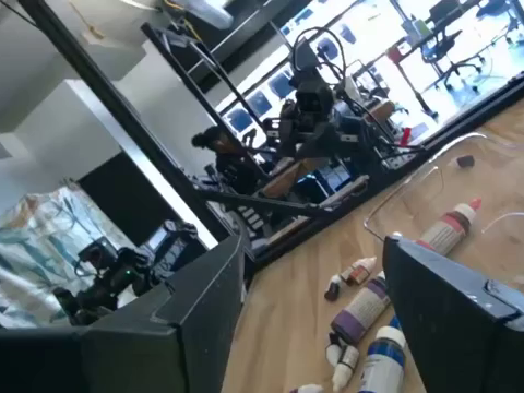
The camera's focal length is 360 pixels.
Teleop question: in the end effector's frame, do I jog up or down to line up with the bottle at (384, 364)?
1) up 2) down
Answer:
2)
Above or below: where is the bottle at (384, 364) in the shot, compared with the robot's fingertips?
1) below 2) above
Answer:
1)
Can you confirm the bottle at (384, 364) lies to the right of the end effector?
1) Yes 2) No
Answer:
1)
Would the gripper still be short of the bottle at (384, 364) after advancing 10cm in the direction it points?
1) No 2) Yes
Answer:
2)
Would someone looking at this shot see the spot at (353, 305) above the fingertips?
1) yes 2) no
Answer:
2)
